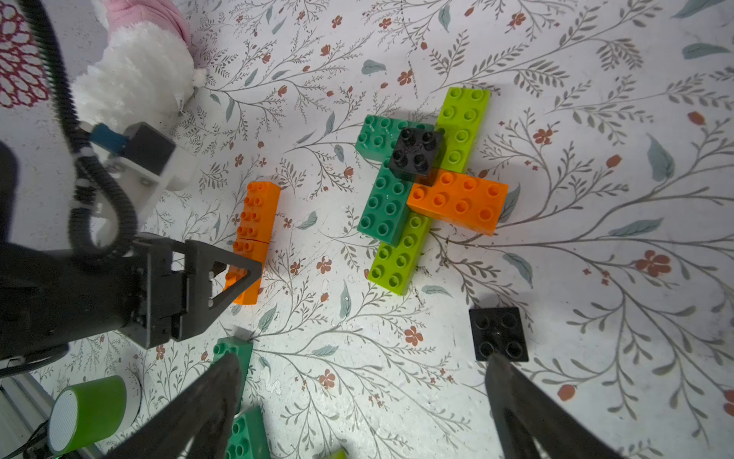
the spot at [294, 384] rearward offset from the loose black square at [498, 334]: 7 cm
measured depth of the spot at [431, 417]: 20 cm
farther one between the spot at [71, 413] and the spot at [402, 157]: The spot at [71, 413]
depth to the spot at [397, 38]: 29 cm
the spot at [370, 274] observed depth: 22 cm
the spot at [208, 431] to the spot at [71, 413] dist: 35 cm
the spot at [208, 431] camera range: 8 cm
